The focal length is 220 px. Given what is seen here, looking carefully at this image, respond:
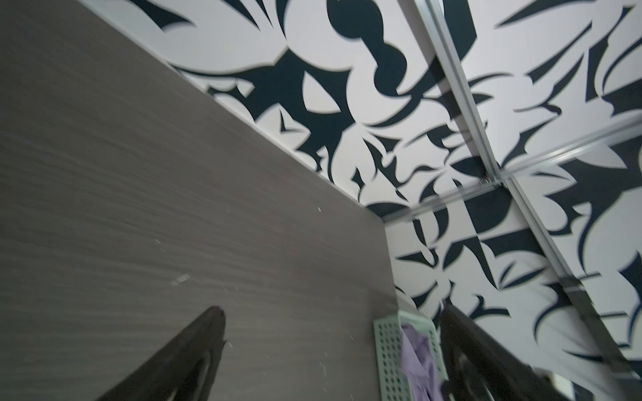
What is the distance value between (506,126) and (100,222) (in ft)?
2.776

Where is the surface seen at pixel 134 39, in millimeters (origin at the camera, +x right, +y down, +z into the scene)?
(-344, -252, 395)

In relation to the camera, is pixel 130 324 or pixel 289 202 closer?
pixel 130 324

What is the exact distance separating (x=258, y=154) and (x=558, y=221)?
82.8cm

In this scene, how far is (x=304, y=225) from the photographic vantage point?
0.541 metres

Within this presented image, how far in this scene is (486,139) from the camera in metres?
0.602

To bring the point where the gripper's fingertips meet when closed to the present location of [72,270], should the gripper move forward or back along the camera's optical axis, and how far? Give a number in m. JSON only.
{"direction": "forward", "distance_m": 0.140}

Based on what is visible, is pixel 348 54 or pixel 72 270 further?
pixel 348 54

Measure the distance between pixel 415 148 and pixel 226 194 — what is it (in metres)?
0.526

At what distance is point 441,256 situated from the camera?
31.12 inches

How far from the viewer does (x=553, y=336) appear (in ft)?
1.813

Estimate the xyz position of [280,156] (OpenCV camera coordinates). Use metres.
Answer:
(-0.124, -0.086, 0.567)

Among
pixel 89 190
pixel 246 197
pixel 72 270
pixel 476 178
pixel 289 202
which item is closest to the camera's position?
pixel 72 270

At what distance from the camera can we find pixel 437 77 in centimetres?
49.5

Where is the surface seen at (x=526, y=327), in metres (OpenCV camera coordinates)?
(0.518, 0.334, 0.587)

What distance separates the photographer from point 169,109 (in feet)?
1.255

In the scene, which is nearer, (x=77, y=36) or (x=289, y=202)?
(x=77, y=36)

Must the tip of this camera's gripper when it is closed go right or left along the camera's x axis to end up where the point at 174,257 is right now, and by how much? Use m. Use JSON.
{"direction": "left", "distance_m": 0.213}

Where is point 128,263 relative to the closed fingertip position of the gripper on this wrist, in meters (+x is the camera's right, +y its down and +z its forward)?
(-0.242, 0.030, 0.176)

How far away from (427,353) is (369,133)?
0.555 m

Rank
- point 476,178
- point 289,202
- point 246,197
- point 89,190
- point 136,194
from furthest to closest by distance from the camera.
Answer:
point 476,178 → point 289,202 → point 246,197 → point 136,194 → point 89,190

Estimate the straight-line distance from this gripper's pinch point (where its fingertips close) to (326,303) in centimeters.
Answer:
44.6

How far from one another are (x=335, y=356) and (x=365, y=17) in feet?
2.028

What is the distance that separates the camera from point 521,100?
1.786 ft

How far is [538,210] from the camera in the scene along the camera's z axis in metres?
0.667

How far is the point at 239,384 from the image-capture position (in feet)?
1.026

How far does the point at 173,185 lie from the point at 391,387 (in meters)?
0.600
